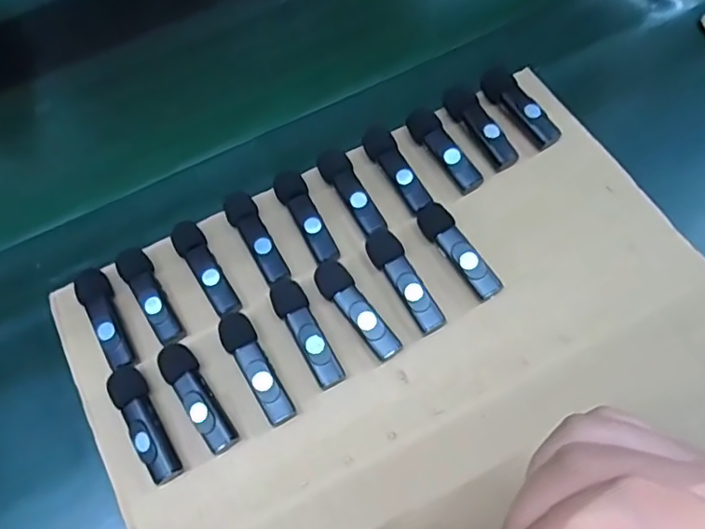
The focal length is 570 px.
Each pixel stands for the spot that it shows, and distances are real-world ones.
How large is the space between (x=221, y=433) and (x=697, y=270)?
28.0cm

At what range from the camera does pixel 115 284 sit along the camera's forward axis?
0.335 m

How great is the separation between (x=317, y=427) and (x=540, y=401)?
11.9cm

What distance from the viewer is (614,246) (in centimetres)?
34.9

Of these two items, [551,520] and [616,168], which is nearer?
[551,520]

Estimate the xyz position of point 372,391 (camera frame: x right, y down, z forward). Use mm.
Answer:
(10, 70, 314)

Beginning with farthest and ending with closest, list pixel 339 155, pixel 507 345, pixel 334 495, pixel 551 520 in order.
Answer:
pixel 339 155
pixel 507 345
pixel 334 495
pixel 551 520

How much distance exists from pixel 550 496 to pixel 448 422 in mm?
138

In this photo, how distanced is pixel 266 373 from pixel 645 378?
201 mm

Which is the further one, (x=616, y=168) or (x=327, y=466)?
(x=616, y=168)

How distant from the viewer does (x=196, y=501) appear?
290 millimetres

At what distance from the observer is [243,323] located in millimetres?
318

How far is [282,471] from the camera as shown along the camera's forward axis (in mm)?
298

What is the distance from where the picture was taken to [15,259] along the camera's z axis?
1.196 feet

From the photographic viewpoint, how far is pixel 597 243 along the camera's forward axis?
351 mm

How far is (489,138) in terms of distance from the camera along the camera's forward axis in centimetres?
36.4

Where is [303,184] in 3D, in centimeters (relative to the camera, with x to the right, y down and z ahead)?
(-3.1, -4.9, 35.2)

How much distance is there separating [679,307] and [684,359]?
1.16 inches

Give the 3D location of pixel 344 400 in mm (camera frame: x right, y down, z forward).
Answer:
(-5, 74, 312)

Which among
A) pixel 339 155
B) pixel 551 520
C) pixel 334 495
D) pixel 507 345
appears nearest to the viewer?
pixel 551 520

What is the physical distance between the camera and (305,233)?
33.9 cm

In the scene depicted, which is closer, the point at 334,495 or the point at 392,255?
the point at 334,495

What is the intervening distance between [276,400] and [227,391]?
3.3 cm
